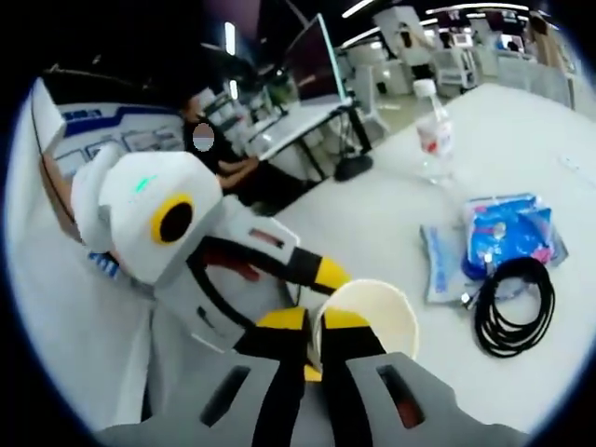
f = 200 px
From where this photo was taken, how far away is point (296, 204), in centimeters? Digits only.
46.9
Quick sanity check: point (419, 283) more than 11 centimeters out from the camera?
yes
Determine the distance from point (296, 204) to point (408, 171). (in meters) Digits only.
0.262
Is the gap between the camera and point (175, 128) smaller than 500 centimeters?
yes
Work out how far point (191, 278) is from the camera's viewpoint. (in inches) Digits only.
4.2
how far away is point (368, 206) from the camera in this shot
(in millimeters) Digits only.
339
